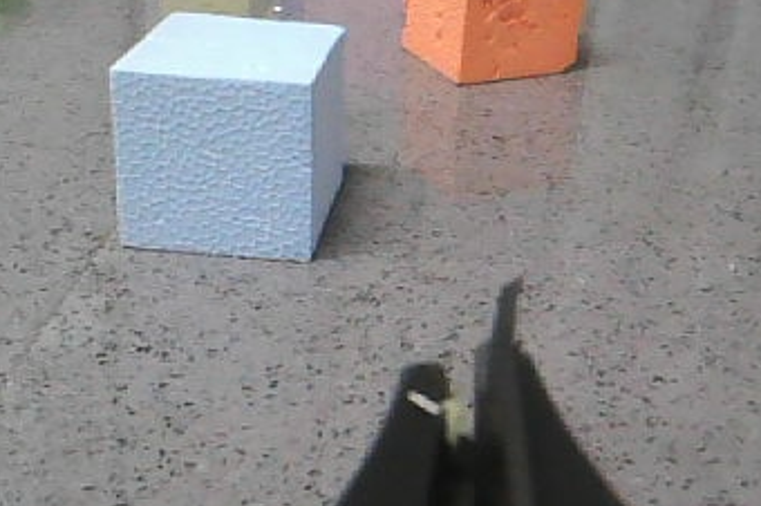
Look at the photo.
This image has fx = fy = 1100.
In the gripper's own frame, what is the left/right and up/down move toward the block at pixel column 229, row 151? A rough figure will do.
7 centimetres left, then 5 centimetres down
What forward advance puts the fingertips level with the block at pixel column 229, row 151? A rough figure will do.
21 centimetres
